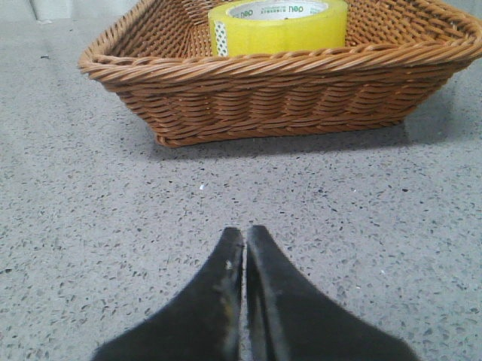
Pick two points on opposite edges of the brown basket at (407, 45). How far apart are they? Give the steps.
Real size ≈ 19.9 cm
Edges: (89, 73), (453, 73)
Size in the image = 453 - 89 = 364 px
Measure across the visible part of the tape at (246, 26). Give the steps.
Real size ≈ 10.2 cm
Edges: (210, 30), (345, 20)
Size in the image = sqrt((345 - 210)^2 + (30 - 20)^2) = 135 px
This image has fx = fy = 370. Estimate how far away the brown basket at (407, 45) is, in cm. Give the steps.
Distance from the camera = focal length * real size / size in the image = 370 * 19.9 / 364 = 20.2 cm
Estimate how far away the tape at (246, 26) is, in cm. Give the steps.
Distance from the camera = focal length * real size / size in the image = 370 * 10.2 / 135 = 28.0 cm
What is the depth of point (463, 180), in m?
0.21
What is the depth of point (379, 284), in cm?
15.7
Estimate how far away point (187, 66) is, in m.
0.19
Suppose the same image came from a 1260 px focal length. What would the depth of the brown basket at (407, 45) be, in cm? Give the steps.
Distance from the camera = focal length * real size / size in the image = 1260 * 19.9 / 364 = 68.9 cm
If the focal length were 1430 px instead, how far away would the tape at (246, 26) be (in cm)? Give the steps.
Distance from the camera = focal length * real size / size in the image = 1430 * 10.2 / 135 = 108.0 cm
